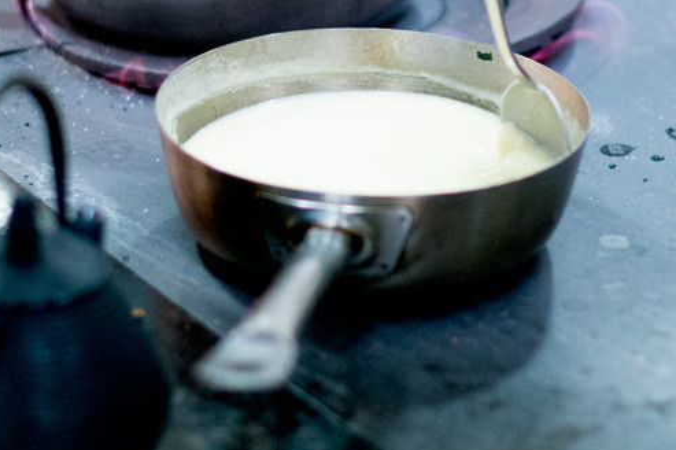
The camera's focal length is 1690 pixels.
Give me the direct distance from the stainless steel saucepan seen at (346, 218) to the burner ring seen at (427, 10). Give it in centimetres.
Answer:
33.3
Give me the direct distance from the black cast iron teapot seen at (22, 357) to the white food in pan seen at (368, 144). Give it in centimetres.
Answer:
21.2
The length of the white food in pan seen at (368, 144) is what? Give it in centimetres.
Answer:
15.1
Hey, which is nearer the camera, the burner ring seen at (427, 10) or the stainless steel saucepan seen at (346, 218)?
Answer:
stainless steel saucepan
